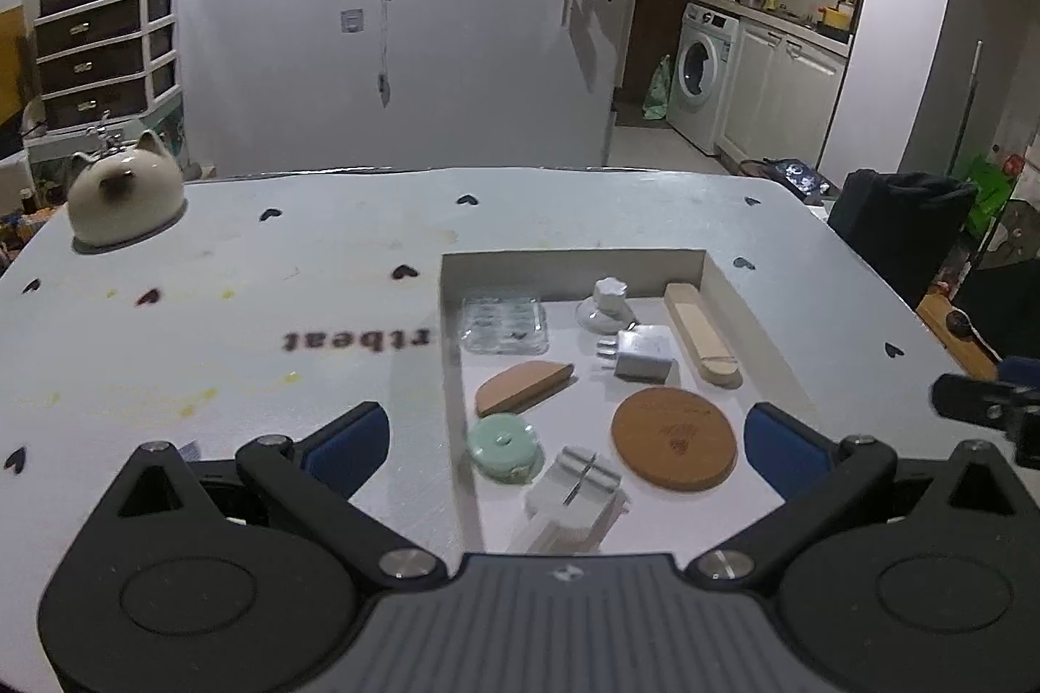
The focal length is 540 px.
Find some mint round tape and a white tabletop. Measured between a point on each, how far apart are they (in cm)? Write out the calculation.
Mint round tape: pixel (505, 446), depth ≈ 36.2 cm
White tabletop: pixel (207, 319), depth ≈ 43.9 cm
Offset across the image ≈ 31.5 cm
Depth offset = 43.9 − 36.2 = 7.7 cm
Total distance = √(offset across the image² + depth offset²) = √(31.5² + 7.7²) = 32.4 cm
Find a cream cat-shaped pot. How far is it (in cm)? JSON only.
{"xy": [124, 200], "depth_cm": 48.7}
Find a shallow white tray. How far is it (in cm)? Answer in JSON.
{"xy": [575, 257], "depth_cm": 51.8}
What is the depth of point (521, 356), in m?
0.458
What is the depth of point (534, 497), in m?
0.326
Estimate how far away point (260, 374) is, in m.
0.398
